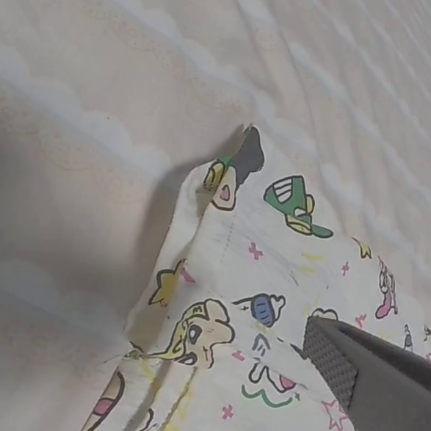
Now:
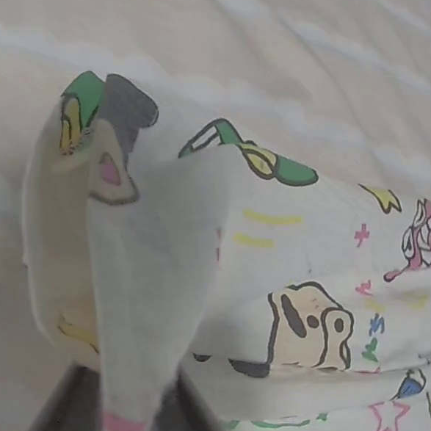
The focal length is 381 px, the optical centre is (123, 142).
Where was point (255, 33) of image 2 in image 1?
[256, 34]
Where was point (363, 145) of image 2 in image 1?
[313, 156]
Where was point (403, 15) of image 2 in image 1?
[378, 75]
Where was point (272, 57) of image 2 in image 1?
[264, 58]
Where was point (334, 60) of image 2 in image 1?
[311, 83]
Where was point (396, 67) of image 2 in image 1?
[358, 111]
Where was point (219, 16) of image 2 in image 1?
[232, 9]
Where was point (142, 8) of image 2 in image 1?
out of view
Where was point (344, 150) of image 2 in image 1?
[297, 153]
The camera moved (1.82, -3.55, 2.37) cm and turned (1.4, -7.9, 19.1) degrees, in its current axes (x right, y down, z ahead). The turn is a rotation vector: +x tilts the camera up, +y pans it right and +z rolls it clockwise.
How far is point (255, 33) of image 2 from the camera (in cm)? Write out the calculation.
In image 1: (256, 34)
Lens distortion: too large to triangulate
Depth by eye: about 21.8 cm
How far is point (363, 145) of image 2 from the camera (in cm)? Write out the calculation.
In image 1: (313, 156)
Lens distortion: too large to triangulate
Depth by eye: about 20.5 cm
